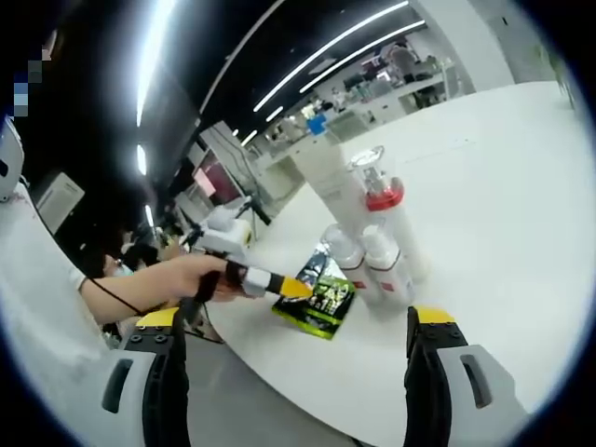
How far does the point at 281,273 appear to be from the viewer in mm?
438

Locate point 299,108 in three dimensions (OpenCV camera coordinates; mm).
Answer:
(116, -3025, 4541)

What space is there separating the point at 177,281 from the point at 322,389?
0.803 ft

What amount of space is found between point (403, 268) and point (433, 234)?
0.402 feet

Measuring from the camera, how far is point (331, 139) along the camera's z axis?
2.39 meters

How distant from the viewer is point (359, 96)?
392.1cm

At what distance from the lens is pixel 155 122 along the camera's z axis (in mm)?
580

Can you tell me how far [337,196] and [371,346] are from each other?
0.578 feet

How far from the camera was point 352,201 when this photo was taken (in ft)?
0.66

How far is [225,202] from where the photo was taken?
32.35 inches

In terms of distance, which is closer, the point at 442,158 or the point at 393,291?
the point at 393,291

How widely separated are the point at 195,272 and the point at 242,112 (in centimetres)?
529.8

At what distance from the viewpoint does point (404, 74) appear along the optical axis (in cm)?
246.0

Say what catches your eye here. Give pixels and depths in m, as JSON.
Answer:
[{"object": "red-banded bottle", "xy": [389, 214], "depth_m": 0.170}, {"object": "tall white bottle", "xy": [326, 172], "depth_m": 0.199}]

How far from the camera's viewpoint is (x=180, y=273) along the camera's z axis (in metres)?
0.25

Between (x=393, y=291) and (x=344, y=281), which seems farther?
(x=344, y=281)

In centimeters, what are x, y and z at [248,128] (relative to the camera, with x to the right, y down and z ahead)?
(-123.0, -250.7, 468.0)

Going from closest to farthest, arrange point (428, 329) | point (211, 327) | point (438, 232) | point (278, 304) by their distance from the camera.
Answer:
point (428, 329)
point (438, 232)
point (278, 304)
point (211, 327)
